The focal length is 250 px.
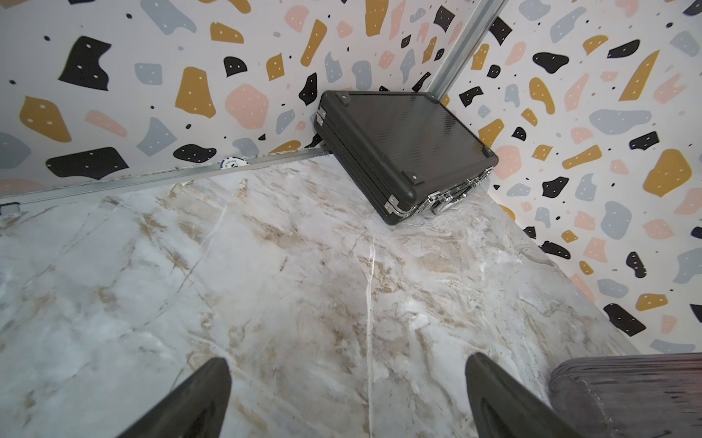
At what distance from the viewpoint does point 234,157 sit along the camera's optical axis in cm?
35.9

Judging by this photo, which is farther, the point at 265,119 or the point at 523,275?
the point at 523,275

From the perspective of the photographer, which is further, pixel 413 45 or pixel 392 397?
pixel 413 45

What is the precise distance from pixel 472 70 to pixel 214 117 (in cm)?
48.8

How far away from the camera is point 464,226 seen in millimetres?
412

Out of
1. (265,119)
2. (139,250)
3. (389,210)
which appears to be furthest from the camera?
(265,119)

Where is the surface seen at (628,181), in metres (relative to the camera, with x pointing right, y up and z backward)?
(0.448, 0.070, -0.392)

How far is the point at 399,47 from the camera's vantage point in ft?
1.324

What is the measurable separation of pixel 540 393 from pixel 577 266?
0.996 ft

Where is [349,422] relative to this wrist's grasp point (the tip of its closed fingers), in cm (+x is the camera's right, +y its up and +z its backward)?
(0.2, -9.6, -10.2)

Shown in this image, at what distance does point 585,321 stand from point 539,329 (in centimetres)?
12.8

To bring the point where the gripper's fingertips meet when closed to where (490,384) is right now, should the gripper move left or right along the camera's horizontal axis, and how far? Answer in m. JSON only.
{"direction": "right", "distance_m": 0.045}

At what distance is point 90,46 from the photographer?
20.0 centimetres

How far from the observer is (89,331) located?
0.169m

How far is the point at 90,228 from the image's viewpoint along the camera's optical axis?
20.3cm

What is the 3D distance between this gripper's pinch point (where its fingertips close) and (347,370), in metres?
0.141

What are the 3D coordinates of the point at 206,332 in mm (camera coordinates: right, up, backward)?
(-111, -77, -194)

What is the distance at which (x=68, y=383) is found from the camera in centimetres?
15.2

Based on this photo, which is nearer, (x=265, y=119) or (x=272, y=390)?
(x=272, y=390)

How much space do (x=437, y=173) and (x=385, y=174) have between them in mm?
81

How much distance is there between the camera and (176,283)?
0.205m

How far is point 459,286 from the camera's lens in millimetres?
330

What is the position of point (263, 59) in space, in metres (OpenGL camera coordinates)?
(-0.098, 0.185, -0.289)

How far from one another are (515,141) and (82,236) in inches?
24.90

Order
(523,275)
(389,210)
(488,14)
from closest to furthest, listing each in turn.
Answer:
(389,210), (523,275), (488,14)

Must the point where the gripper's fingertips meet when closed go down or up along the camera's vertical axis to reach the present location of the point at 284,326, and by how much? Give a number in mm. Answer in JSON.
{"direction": "down", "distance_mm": 31}

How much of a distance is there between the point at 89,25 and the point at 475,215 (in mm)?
514
